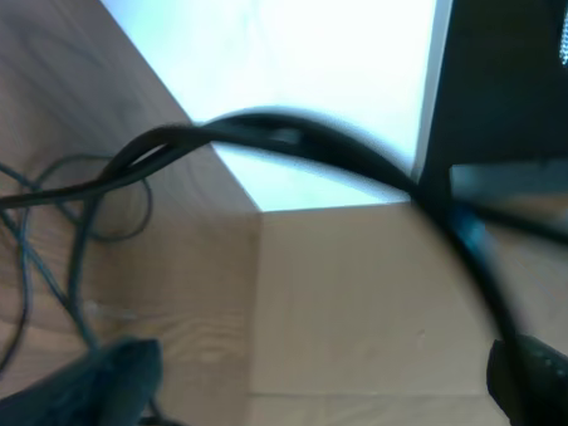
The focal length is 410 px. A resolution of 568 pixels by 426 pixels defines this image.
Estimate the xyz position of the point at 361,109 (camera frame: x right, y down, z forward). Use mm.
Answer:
(118, -156, 611)

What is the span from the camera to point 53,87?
0.383 meters

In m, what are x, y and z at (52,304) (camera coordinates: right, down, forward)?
(-0.199, 0.079, 0.372)

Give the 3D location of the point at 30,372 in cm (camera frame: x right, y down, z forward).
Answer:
(-20.3, 12.9, 34.9)

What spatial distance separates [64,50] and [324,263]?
662 millimetres

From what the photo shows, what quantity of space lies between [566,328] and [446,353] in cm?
23.6

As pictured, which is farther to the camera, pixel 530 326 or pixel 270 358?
pixel 270 358

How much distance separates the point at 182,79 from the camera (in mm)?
572

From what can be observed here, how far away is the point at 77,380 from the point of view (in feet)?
0.239

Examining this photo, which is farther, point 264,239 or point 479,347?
point 264,239

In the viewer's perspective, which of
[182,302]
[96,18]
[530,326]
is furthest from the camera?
[530,326]

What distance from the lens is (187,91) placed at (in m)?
0.594

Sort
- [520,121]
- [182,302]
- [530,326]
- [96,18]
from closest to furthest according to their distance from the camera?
[96,18] → [182,302] → [530,326] → [520,121]

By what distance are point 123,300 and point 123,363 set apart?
420 millimetres

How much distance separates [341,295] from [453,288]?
0.241 meters

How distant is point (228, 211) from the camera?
797 mm

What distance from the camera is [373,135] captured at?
671 mm

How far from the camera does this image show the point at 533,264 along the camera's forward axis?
79.6cm

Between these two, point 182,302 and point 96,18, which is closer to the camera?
point 96,18

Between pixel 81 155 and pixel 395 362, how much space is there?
690 mm

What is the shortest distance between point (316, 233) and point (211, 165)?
33.4 cm

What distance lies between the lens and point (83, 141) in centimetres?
41.7

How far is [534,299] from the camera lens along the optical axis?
0.773m
